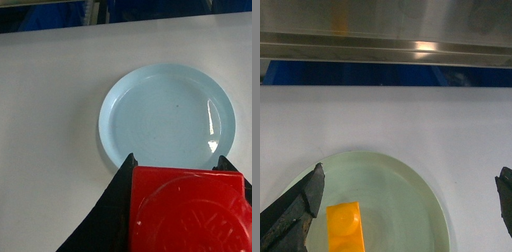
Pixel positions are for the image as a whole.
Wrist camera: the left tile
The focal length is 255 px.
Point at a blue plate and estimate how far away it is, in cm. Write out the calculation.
Pixel: (167, 112)
Opposite edges: (99, 115), (234, 117)
Size in pixels = √((234 - 99)² + (117 - 115)²) = 135 px
True size ≈ 18.5 cm
Depth = focal length × true size / size in pixels = 255 × 18.5 / 135 = 34.9 cm
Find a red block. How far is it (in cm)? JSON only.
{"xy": [192, 210], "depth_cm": 6.3}
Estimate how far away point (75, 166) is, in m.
0.33
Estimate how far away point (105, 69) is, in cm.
41.0
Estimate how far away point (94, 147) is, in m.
0.34
